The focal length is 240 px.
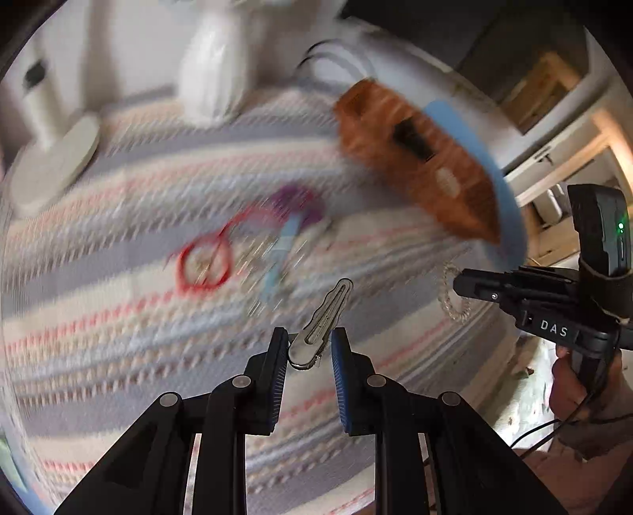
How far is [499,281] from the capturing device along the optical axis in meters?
0.16

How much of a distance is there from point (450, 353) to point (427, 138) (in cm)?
34.7

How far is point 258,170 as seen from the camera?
0.25 metres

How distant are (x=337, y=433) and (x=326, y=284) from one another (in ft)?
0.47

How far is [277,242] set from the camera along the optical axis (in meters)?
0.23

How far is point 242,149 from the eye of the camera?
0.823 feet

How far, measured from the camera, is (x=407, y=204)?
313mm

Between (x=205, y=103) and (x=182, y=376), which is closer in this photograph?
(x=182, y=376)

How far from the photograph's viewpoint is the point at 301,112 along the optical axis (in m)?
0.31

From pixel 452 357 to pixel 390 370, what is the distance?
10.4 centimetres

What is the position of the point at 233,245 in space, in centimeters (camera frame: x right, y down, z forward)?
(-7.1, -2.2, 21.2)

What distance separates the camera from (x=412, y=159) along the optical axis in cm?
32.1

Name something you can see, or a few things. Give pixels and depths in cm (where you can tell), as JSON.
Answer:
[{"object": "silver hair clip", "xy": [325, 317], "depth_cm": 13.4}, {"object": "striped cloth", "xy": [119, 317], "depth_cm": 15.5}, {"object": "red ring", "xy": [204, 264]}, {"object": "brown woven basket", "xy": [419, 159], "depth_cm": 31.9}, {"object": "light blue clip", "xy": [281, 254], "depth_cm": 22.5}, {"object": "purple ring", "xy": [301, 202]}]

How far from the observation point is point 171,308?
17.5 centimetres

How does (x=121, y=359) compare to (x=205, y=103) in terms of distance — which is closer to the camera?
(x=121, y=359)

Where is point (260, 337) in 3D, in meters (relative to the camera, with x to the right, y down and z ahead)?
(-0.042, 0.056, 0.194)

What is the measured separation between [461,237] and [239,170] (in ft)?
1.05

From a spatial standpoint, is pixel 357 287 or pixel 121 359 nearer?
pixel 121 359
